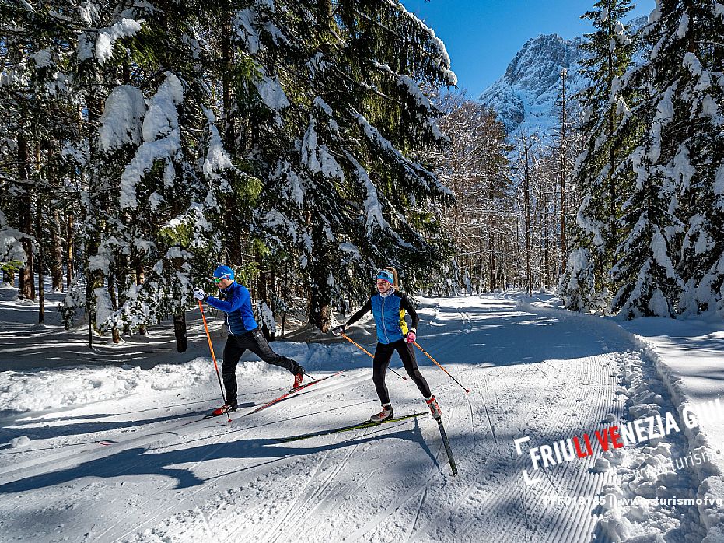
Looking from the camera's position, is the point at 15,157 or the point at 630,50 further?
the point at 630,50

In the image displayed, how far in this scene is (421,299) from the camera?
72.8 feet

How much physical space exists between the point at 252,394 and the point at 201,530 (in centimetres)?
342

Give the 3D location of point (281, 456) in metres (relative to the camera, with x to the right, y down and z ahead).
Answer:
(-0.87, 2.02, 4.11)

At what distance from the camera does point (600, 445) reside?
3925mm

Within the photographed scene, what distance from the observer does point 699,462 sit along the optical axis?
316cm

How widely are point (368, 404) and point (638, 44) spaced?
17561mm

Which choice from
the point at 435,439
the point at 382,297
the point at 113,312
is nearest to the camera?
the point at 435,439

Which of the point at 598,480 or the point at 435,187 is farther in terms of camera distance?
the point at 435,187

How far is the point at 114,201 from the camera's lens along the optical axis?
351 inches

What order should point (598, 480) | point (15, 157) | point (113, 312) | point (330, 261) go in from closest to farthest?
1. point (598, 480)
2. point (113, 312)
3. point (330, 261)
4. point (15, 157)

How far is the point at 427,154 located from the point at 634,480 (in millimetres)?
19274

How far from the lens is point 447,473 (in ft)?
11.8

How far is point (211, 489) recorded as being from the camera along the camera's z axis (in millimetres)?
3506

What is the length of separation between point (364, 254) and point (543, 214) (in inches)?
1392

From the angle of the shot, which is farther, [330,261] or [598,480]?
[330,261]

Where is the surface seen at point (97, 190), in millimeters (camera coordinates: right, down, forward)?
(-5675, -1753, 8274)

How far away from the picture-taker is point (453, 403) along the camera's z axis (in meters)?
5.56

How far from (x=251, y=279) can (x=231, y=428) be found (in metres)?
4.92

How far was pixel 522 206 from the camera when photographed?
38.2 meters

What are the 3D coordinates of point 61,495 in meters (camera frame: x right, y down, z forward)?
(-2.72, 2.03, 3.50)

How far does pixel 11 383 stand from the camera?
620 cm

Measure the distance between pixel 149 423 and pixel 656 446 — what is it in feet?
20.1
